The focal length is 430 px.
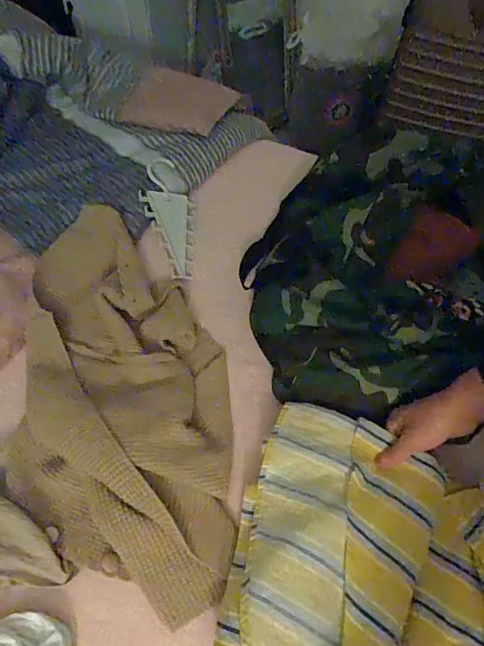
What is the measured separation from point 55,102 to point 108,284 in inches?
16.24

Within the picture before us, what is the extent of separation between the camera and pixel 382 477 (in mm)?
503

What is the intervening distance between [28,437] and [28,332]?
14.8cm

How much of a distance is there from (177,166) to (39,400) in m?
0.462

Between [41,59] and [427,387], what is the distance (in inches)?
32.85

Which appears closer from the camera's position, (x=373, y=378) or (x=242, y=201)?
(x=373, y=378)

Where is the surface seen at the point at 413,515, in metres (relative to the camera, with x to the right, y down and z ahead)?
(0.192, 0.216, 0.485)

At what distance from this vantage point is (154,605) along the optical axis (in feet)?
1.563

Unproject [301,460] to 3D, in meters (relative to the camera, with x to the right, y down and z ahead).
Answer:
(0.070, 0.163, 0.514)

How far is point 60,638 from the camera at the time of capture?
444 mm

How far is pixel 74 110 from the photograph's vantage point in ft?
2.692

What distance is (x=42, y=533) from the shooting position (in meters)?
0.491

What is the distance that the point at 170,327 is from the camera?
634mm

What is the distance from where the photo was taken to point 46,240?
2.261ft

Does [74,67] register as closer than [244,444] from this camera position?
No

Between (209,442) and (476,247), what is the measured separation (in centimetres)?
54.8

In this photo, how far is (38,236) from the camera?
2.289 feet

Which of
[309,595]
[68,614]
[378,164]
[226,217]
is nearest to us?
[309,595]

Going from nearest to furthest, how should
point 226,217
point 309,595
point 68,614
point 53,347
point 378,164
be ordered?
point 309,595
point 68,614
point 53,347
point 378,164
point 226,217

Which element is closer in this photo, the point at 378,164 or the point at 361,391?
the point at 361,391

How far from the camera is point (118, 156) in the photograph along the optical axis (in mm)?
779

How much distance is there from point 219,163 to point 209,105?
0.756ft

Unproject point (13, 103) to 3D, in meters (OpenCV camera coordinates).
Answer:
(-0.409, -0.392, 0.775)
